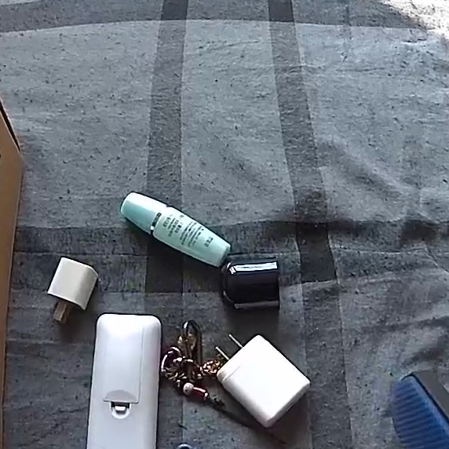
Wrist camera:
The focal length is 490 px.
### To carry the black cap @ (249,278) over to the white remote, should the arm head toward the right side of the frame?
No

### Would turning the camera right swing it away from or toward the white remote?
Away from

